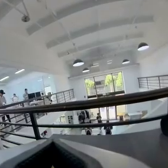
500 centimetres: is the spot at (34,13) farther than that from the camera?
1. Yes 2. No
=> 2.
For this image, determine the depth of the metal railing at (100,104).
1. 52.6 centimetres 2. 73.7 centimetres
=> 2.
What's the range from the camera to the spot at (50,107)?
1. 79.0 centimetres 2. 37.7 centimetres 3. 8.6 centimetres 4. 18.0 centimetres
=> 1.
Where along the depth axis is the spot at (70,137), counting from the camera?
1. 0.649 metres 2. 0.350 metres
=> 1.
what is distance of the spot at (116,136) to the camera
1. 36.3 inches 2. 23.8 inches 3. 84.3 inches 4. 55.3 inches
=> 2.
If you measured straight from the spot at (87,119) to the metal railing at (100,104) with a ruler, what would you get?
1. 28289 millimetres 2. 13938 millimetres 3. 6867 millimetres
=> 3.
